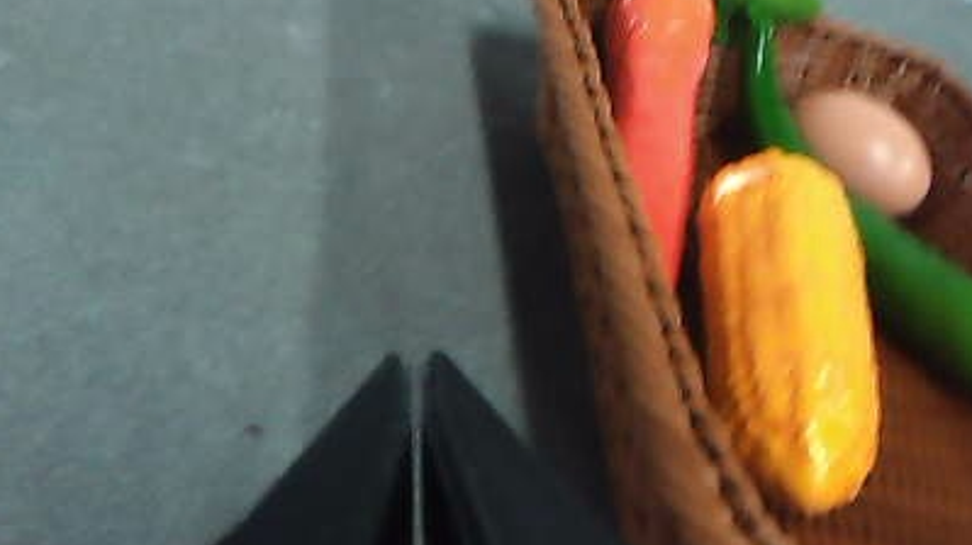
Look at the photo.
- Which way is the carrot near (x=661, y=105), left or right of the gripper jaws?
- For the carrot near (x=661, y=105), it's right.
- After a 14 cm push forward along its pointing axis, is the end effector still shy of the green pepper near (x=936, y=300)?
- yes
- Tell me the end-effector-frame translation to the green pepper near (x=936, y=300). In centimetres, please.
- Using the gripper's own axes, the move from the fingertips to the green pepper near (x=936, y=300) is 17 cm right, 11 cm down and 21 cm forward.
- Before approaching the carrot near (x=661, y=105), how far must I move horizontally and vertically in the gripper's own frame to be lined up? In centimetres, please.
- To line the gripper up with the carrot near (x=661, y=105) in its own frame, it should move 8 cm right and 5 cm down.
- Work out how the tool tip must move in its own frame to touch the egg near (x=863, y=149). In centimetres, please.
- In the end effector's own frame, reaching the egg near (x=863, y=149) takes a move of 17 cm right, 9 cm down and 28 cm forward.
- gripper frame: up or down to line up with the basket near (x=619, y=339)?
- In gripper coordinates, pointing straight at the basket near (x=619, y=339) requires the gripper to move down.
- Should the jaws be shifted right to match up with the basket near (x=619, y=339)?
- yes
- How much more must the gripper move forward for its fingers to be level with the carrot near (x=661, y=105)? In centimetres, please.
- Roughly 24 cm ahead of the tips.
